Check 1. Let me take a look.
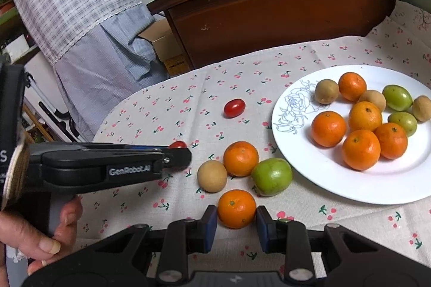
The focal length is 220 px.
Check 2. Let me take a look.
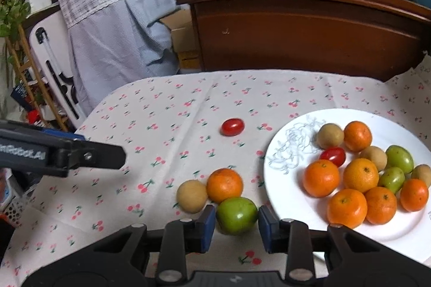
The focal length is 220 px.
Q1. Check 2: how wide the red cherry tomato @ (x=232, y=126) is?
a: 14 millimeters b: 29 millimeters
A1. b

